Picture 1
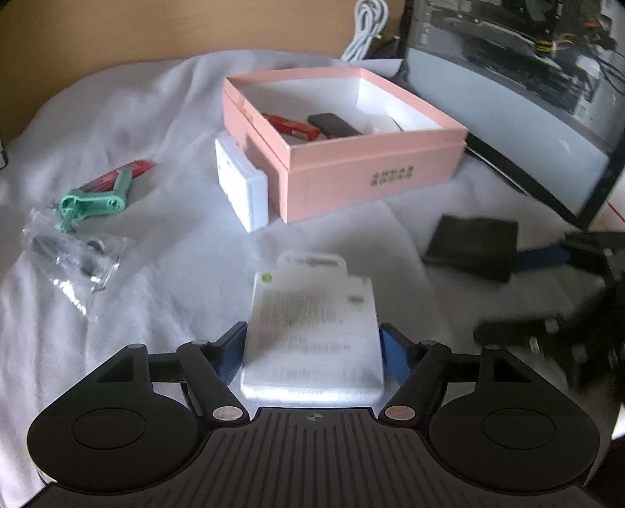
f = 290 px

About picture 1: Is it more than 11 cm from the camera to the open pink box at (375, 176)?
Yes.
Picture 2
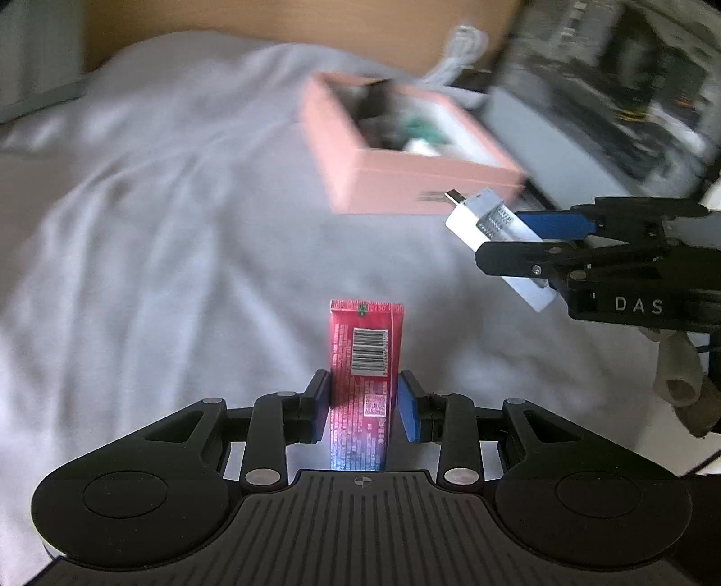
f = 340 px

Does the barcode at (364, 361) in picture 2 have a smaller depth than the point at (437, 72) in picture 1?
Yes.
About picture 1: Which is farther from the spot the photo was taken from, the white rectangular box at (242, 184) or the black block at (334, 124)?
The black block.
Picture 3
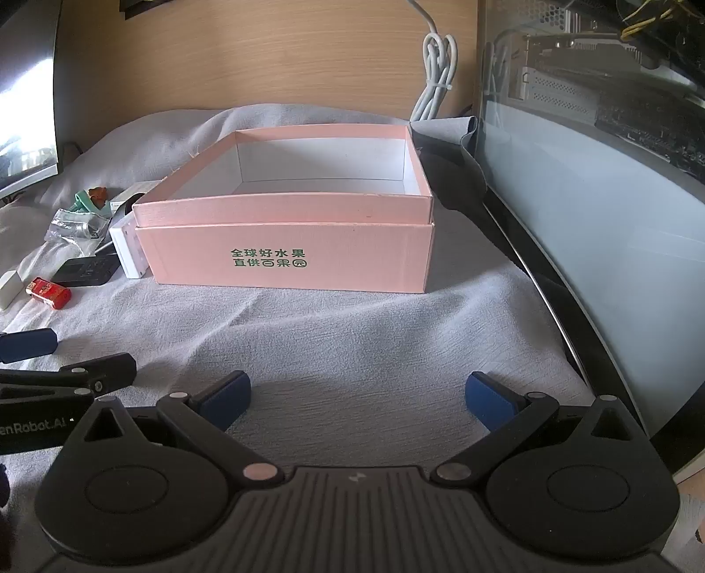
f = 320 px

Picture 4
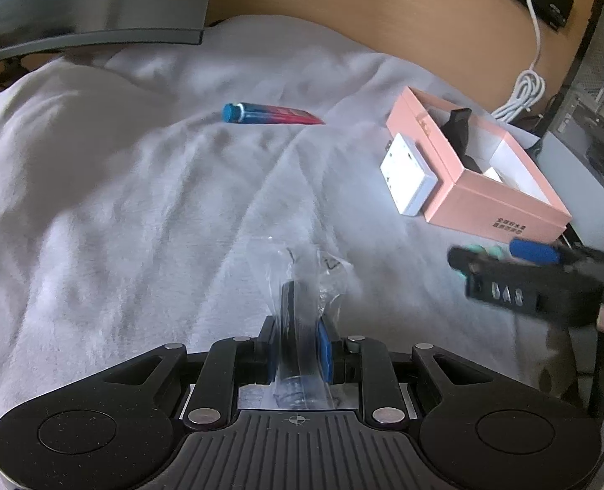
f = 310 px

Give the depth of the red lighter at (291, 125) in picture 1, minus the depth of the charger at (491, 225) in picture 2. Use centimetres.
14.1 cm.
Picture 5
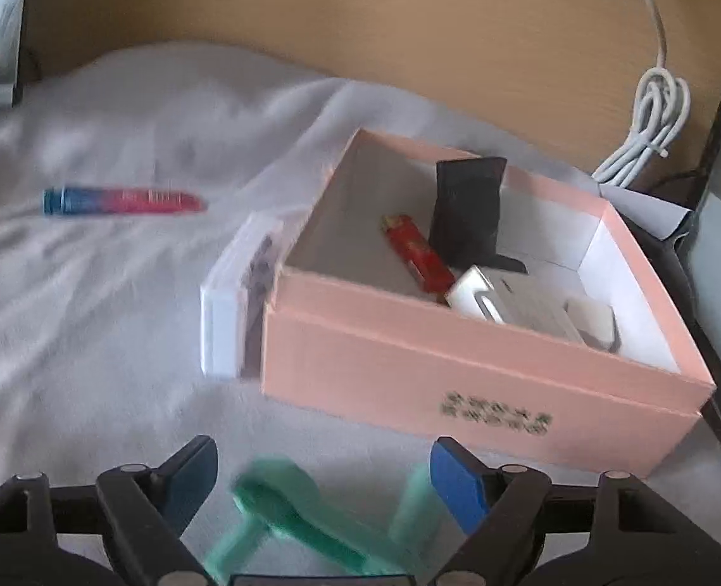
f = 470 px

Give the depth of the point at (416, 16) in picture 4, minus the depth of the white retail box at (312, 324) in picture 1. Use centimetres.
21.3 cm.
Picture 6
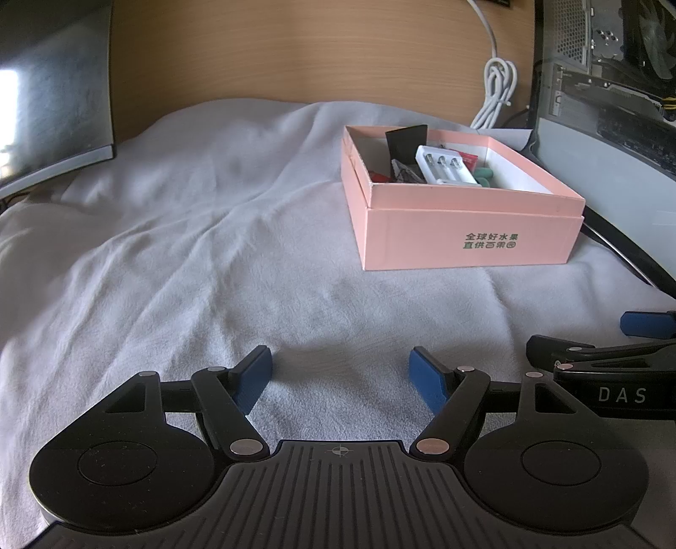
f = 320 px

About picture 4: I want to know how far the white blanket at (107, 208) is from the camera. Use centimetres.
19.3 cm.
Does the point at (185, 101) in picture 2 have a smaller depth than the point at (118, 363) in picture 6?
No.
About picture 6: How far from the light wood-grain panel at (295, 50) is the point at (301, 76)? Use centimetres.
3.9 cm.
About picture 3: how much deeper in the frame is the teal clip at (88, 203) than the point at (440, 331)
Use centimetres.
10.9 cm.
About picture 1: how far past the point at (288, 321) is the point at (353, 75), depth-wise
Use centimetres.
21.0 cm.
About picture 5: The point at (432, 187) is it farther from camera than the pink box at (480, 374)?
Yes.
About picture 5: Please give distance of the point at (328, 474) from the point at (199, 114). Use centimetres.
28.0 cm.
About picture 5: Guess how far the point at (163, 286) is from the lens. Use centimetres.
24.3 cm.
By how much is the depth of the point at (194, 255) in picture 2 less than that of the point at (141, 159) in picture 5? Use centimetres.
11.8 cm.
